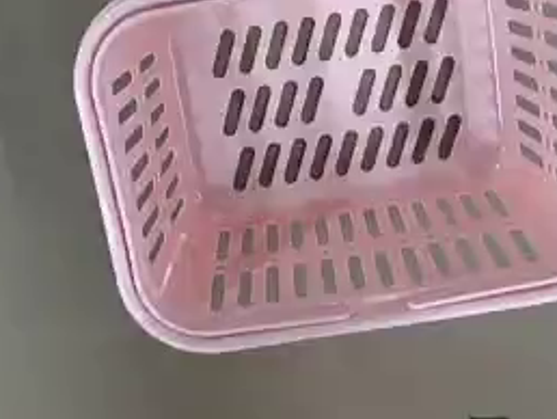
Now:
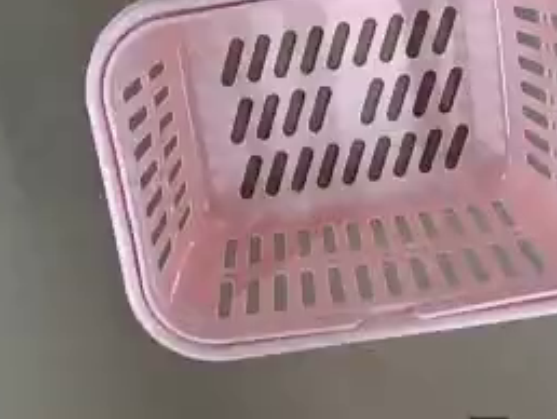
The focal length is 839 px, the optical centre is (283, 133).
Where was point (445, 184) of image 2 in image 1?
[438, 174]
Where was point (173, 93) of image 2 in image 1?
[164, 85]
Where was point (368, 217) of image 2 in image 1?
[361, 207]
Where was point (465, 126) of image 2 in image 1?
[457, 116]
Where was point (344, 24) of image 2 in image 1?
[335, 15]
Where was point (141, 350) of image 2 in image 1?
[135, 345]
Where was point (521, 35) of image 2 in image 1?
[513, 24]
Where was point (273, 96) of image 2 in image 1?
[264, 87]
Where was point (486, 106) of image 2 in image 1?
[479, 96]
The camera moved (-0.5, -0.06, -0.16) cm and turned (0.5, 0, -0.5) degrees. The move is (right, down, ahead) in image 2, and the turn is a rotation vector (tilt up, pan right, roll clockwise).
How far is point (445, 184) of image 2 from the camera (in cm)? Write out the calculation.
Match in image 1: (438, 174)
Lens distortion: small
Corrected for the turn = (438, 174) rotated by (-0.5, 0, 0.5) degrees = (438, 183)
Shift in x = 438 − 445 = -7 px, too small to triangulate
Estimated depth ≈ 59.2 cm
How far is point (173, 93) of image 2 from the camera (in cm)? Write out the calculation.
Match in image 1: (164, 85)
Lens distortion: small
Corrected for the turn = (164, 85) rotated by (-0.5, 0, 0.5) degrees = (164, 91)
Shift in x = 164 − 173 = -9 px, too small to triangulate
Estimated depth ≈ 55.9 cm
